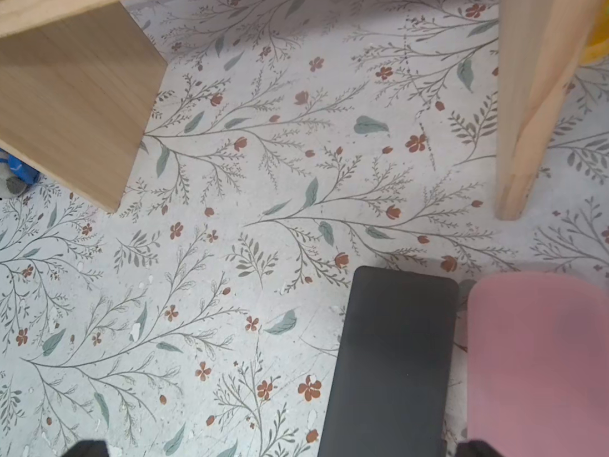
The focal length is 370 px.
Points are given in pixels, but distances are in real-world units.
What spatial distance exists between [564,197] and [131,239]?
378 mm

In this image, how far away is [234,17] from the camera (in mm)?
472

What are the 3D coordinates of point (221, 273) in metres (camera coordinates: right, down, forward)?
(-0.075, 0.038, 0.329)

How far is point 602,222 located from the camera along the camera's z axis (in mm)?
252

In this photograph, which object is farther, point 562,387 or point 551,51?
point 562,387

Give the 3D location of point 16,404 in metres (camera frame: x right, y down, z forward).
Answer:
(-0.290, 0.165, 0.346)

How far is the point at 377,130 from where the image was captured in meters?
0.34

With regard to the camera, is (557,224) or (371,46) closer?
(557,224)

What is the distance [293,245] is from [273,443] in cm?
14.3

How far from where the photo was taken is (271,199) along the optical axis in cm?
34.4

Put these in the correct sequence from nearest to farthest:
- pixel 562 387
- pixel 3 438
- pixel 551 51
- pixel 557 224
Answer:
pixel 551 51
pixel 562 387
pixel 557 224
pixel 3 438

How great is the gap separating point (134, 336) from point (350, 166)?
245 mm

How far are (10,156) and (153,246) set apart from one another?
25.7cm

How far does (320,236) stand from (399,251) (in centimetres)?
6.6

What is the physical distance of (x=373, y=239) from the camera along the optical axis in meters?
0.30

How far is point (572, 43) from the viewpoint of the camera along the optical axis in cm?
14.7

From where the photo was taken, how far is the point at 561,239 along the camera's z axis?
10.06 inches

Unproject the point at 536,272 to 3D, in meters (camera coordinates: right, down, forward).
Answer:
(0.147, 0.027, 0.247)

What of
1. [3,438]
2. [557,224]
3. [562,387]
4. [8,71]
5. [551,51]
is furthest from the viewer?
[3,438]

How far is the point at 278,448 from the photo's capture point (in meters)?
0.26

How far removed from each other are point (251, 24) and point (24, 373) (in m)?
0.44

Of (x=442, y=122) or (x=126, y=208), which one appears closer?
(x=442, y=122)

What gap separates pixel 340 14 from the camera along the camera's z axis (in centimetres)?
41.1
